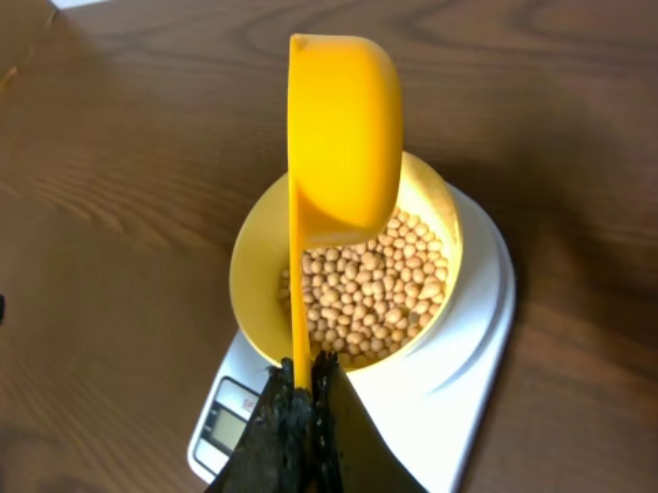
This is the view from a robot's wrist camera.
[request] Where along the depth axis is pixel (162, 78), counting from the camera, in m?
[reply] about 0.511 m
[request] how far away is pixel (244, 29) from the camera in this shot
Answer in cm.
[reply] about 48.1 cm
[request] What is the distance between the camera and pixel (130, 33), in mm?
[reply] about 599 mm
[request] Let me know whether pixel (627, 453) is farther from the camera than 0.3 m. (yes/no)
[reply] no
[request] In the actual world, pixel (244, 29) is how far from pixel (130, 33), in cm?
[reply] about 22.7 cm
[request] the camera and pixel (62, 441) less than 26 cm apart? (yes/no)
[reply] no
